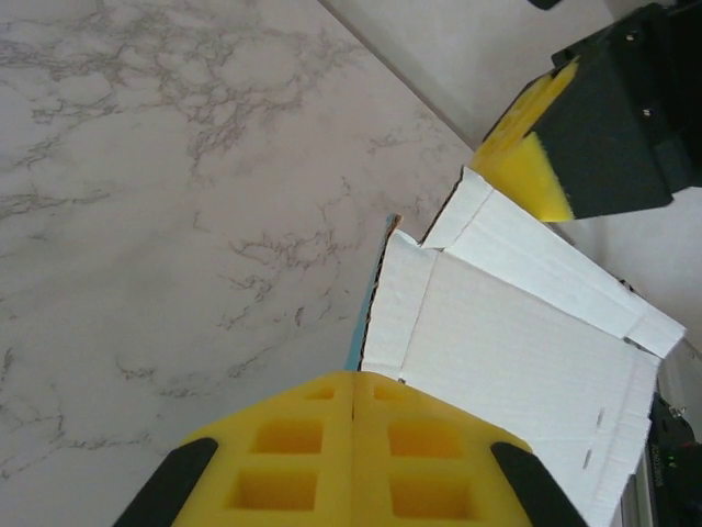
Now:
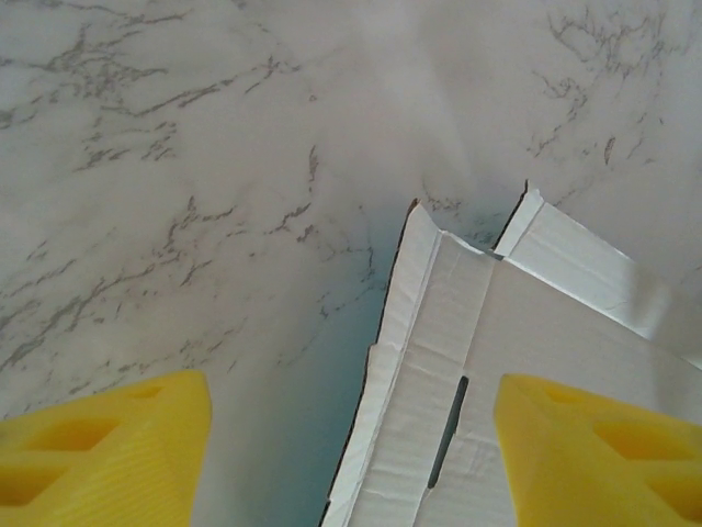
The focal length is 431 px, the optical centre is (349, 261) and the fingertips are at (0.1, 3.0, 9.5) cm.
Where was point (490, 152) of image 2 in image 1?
[182, 331]
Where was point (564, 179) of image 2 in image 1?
[258, 341]
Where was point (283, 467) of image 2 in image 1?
out of view
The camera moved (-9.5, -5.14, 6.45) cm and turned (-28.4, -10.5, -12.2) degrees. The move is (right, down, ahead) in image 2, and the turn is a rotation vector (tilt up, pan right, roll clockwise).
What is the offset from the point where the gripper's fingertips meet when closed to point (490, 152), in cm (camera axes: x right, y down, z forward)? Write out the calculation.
Match in image 1: (182, 331)
Lens distortion: small
With the camera's turn undone = (182, 331) rotated by (28.4, 10.5, 12.2) degrees = (274, 84)
Shift in x = 274 - 490 = -216 px
Pixels from centre = 274 - 349 = -75 px
Depth = (focal length × move right - pixels from centre × move ahead) / shift = (431 × (-9.5) - (-75) × 6.45) / (-216) = (-4094.5 - (-483.75)) / (-216) = -3610.75 / (-216) = 16.7 cm
Right of the camera = (x - centre x) × depth / focal length = (490 - 349) × 16.7 / 431 = 5.5 cm
Down from the camera = (y - centre y) × depth / focal length = (152 - 261) × 16.7 / 431 = -4.2 cm
Offset = (right, down, depth) - fingertips = (5.5, -4.2, 16.7) - (0.1, 3.0, 9.5) = (5.4, -7.2, 7.2) cm
Between the fingers? no
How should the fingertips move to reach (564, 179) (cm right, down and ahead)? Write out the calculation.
Match in image 1: (258, 341)
Lens distortion: small
With the camera's turn undone = (258, 341) rotated by (28.4, 10.5, 12.2) degrees = (346, 110)
Shift in x = 346 - 564 = -218 px
Pixels from centre = 346 - 349 = -3 px
Depth = (focal length × move right - pixels from centre × move ahead) / shift = (431 × (-9.5) - (-3) × 6.45) / (-218) = (-4094.5 - (-19.35)) / (-218) = -4075.15 / (-218) = 18.7 cm
Right of the camera = (x - centre x) × depth / focal length = (564 - 349) × 18.7 / 431 = 9.3 cm
Down from the camera = (y - centre y) × depth / focal length = (179 - 261) × 18.7 / 431 = -3.6 cm
Offset = (right, down, depth) - fingertips = (9.3, -3.6, 18.7) - (0.1, 3.0, 9.5) = (9.2, -6.6, 9.2) cm
Between the fingers? no
